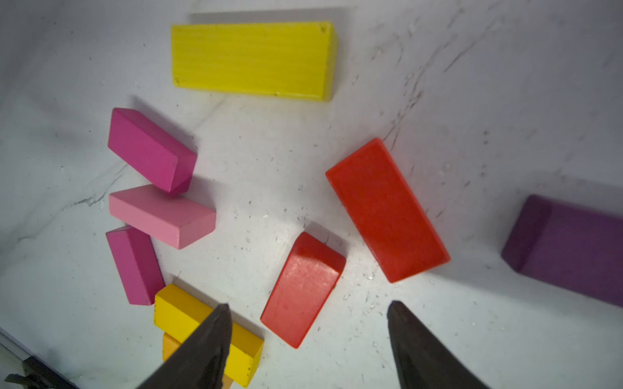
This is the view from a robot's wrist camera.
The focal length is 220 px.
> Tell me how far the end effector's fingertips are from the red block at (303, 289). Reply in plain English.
About 2.6 centimeters from the red block at (303, 289).
